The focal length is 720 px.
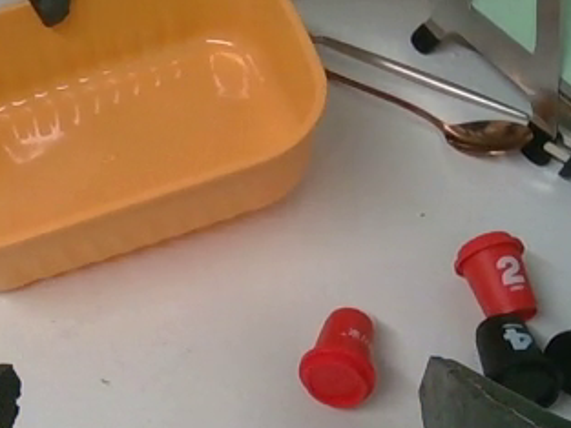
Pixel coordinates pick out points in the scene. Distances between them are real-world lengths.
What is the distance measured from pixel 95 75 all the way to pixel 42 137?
0.175ft

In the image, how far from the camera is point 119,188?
0.43 m

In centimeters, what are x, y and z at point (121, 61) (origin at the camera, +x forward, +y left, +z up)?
(47.0, 10.7, 9.9)

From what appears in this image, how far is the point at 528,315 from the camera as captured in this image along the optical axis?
0.37 metres

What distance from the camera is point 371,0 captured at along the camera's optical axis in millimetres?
599

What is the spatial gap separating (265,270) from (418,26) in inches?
10.48

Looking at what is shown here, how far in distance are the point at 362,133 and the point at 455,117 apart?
6.5 centimetres

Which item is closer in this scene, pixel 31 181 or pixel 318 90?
pixel 318 90

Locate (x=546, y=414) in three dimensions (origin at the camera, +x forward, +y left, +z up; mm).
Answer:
(110, -40, -31)

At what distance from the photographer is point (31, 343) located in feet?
1.21

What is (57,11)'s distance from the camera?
1.383 ft

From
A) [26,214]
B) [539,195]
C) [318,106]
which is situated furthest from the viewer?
[539,195]

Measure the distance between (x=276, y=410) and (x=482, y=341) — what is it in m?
0.11

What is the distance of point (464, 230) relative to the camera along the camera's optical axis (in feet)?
1.40

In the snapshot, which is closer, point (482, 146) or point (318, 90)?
point (318, 90)

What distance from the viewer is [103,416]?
1.112ft

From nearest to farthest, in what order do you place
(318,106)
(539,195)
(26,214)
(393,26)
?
(318,106), (26,214), (539,195), (393,26)

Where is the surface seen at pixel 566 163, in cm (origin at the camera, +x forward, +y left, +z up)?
(44.6, -16.5, 2.9)

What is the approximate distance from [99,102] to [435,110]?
224 millimetres

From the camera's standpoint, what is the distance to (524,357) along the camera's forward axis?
330 millimetres

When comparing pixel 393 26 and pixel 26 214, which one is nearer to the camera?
pixel 26 214

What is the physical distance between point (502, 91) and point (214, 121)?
0.657ft

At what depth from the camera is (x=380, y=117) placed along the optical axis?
0.50 m
